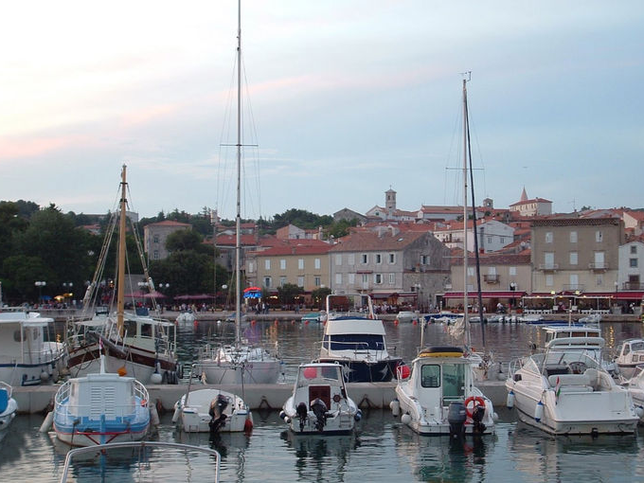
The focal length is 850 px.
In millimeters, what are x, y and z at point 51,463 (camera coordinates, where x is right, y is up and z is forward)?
(-6595, -5419, 20762)

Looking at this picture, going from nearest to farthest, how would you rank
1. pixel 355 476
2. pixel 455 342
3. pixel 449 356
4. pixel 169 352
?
pixel 355 476 < pixel 449 356 < pixel 169 352 < pixel 455 342

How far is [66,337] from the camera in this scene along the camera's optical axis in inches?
1356

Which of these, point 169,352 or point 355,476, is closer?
point 355,476

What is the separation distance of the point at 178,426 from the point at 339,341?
11.1 meters

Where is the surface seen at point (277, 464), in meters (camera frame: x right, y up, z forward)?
(-1.08, -5.48, 20.80)

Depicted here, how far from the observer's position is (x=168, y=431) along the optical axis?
956 inches

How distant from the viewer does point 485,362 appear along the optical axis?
1299 inches

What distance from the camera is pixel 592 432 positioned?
22530 millimetres

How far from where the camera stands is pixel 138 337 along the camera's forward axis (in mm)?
33210

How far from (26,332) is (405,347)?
28414 millimetres

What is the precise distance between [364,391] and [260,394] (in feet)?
11.0

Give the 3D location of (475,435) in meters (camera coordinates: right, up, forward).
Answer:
(4.11, -5.18, 22.56)

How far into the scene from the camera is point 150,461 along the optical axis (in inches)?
815

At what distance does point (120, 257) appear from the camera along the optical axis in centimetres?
3335

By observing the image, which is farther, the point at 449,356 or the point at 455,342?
the point at 455,342

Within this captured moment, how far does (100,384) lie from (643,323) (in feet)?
207

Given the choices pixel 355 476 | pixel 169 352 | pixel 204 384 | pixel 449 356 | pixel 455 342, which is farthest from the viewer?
pixel 455 342

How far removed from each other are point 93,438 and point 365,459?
6807 mm

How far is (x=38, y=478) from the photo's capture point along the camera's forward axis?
1942 centimetres

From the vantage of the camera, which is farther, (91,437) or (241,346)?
(241,346)

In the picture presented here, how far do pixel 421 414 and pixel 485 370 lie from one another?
9.81 meters

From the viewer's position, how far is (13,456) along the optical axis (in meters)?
21.6
